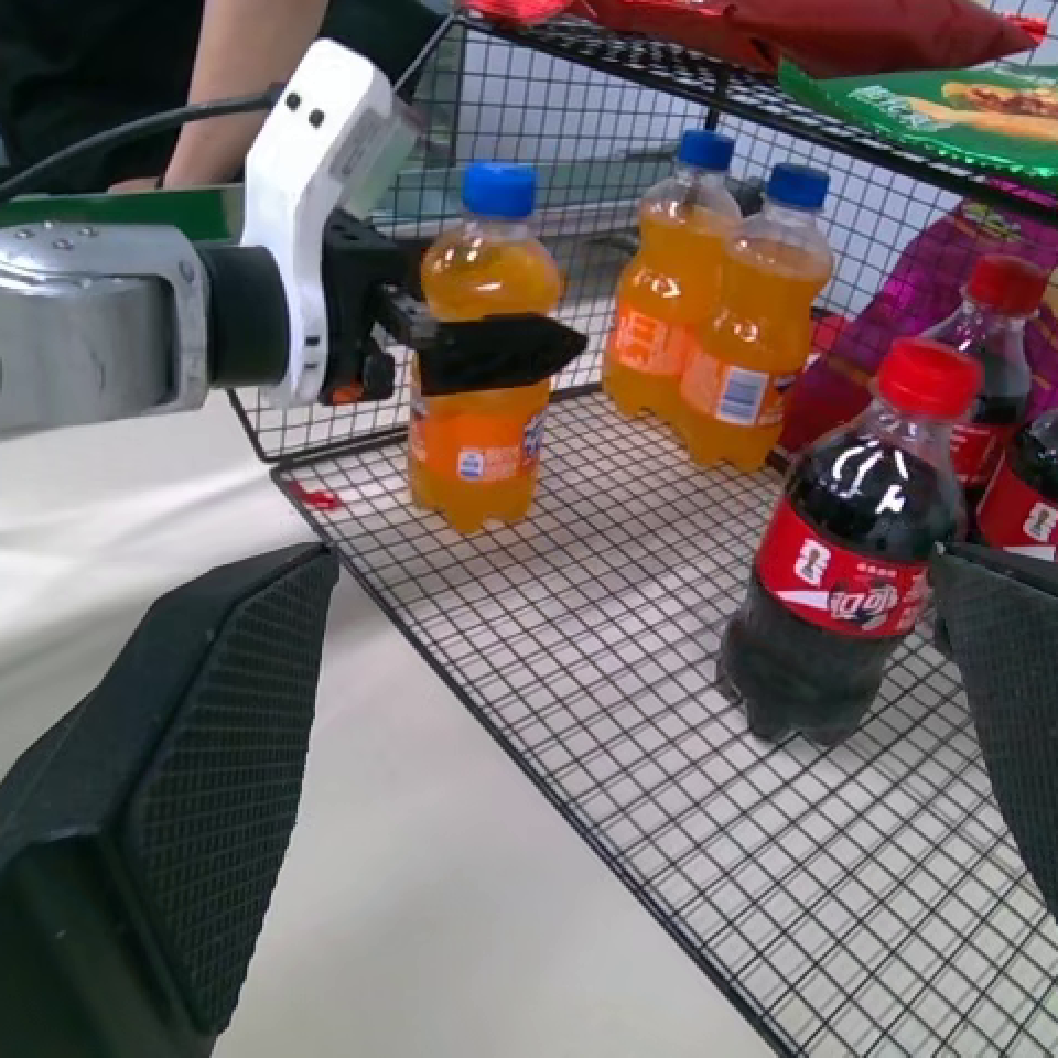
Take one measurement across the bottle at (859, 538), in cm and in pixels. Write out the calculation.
Physical span ≈ 15.1 cm
Edges: (780, 737), (938, 345)
Span in the image = √((938 − 780)² + (737 − 345)²) = 423 px
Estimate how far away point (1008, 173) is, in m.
0.200
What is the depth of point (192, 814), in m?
0.066
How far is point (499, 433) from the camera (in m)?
0.371
